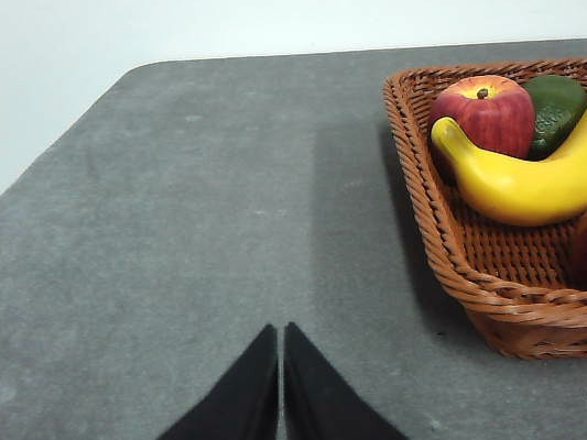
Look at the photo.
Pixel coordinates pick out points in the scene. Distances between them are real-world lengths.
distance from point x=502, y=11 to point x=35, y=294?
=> About 0.656 m
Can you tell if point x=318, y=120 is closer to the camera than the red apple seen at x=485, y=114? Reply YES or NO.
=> NO
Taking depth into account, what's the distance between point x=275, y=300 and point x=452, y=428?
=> About 0.117 m
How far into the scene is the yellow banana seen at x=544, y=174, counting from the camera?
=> About 0.294 m
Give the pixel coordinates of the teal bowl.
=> I can't spot any teal bowl.
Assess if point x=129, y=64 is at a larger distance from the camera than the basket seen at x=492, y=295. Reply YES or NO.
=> YES
